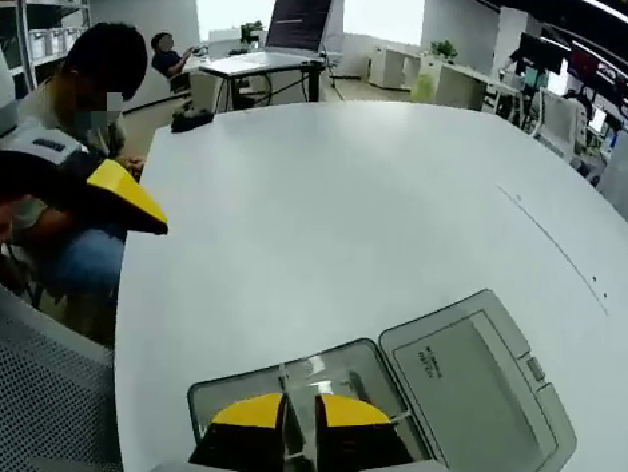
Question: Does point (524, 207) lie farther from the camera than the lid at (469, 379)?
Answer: yes

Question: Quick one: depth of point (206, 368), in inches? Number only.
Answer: 7.3

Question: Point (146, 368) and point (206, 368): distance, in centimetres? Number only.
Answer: 5.3

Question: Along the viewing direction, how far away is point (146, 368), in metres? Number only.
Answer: 0.177

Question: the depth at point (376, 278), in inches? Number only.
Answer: 10.2

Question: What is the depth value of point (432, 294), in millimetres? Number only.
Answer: 246

